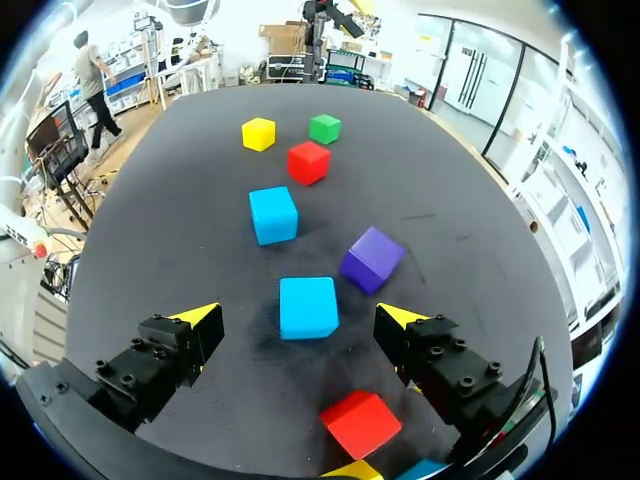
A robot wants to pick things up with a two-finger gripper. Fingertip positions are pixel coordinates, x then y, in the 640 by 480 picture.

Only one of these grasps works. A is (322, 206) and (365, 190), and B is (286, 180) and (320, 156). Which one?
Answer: B

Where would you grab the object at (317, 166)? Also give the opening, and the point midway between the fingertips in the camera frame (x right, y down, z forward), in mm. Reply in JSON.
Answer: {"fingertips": [[286, 153], [338, 185]], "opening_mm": 75, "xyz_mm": [4, -68, 213]}

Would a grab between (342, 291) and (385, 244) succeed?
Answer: Yes

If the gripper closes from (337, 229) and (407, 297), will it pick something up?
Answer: Yes

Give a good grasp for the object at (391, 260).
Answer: [[340, 245], [394, 288]]

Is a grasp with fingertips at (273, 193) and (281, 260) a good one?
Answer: Yes

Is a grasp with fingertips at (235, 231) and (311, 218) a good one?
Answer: Yes

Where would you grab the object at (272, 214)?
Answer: [[240, 229], [304, 216]]

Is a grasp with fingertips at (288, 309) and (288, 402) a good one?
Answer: No

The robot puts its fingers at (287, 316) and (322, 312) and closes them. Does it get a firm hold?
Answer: No

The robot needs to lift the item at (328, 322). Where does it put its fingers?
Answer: [[262, 315], [345, 312]]

